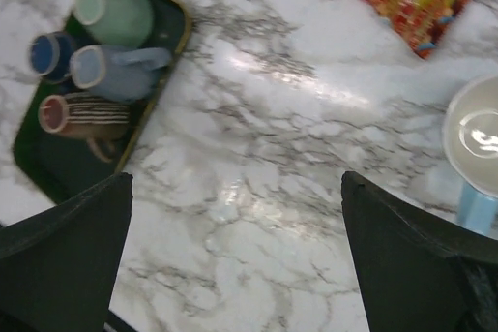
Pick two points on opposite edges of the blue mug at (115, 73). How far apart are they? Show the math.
Physical size ≈ 9.5 cm
Opposite edges: (70, 71), (159, 76)
Size in the image = sqrt((159 - 70)^2 + (76 - 71)^2) = 89 px
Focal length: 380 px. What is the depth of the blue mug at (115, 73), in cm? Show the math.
Distance from the camera = focal length * physical size / size in the image = 380 * 9.5 / 89 = 40.6 cm
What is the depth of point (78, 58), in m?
0.398
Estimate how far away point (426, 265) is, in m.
0.076
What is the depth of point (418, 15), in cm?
32.8
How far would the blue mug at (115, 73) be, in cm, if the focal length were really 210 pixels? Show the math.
Distance from the camera = focal length * physical size / size in the image = 210 * 9.5 / 89 = 22.4 cm
